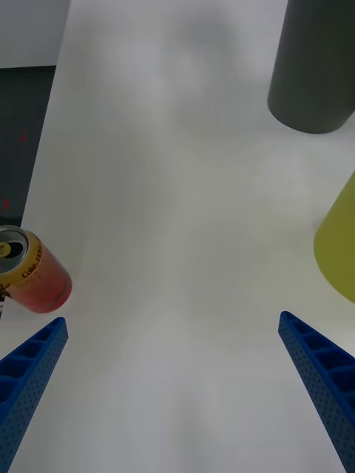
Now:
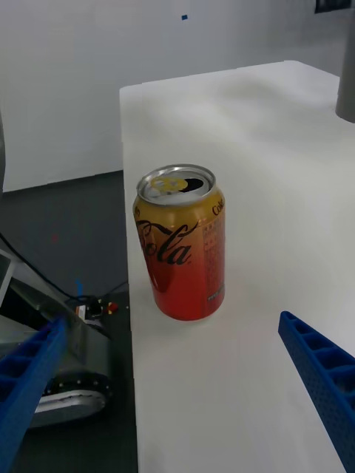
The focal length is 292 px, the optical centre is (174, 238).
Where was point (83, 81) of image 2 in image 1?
out of view
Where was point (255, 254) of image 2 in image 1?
[109, 261]
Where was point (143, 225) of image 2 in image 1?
out of view
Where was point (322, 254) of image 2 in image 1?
[157, 270]
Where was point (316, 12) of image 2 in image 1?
out of view
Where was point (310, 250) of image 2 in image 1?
[151, 264]
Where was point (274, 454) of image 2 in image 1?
[56, 402]
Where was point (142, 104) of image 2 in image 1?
[89, 32]
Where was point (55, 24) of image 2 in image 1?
out of view
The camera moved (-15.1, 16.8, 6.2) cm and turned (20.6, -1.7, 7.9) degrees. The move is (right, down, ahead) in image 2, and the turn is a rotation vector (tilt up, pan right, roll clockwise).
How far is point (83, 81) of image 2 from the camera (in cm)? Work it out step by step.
Match in image 1: out of view, so can't triangulate
Depth by eye ≈ 172.7 cm
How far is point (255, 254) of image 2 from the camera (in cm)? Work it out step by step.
Match in image 1: (109, 261)
Lens distortion: small
Without the rotation = (109, 261) rotated by (-20.6, 1.7, -7.9) degrees = (124, 383)
Shift in x = 124 − 255 = -131 px
Pixels from centre = 124 − 174 = -50 px
Depth = (focal length × move right − pixels from centre × move ahead) ÷ shift = (292 × (-15.1) − (-50) × 6.2) ÷ (-131) = (-4409.2 − (-310)) ÷ (-131) = -4099.2 ÷ (-131) = 31.3 cm
